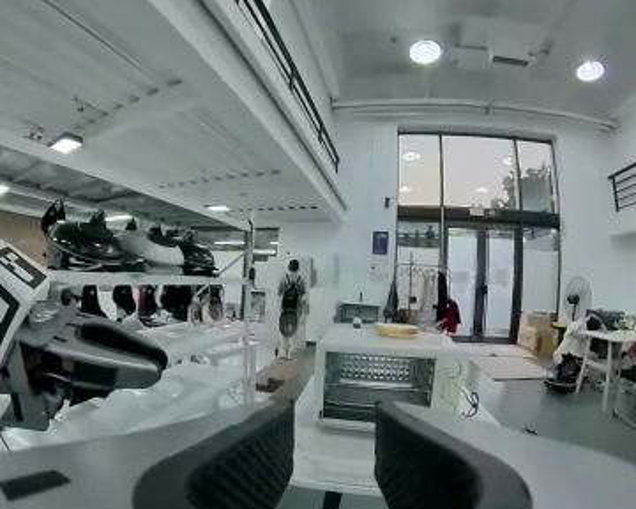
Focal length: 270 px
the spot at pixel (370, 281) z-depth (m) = 4.96
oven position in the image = (380, 379)
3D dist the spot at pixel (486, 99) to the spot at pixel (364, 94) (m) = 2.55
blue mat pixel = no blue mat in view
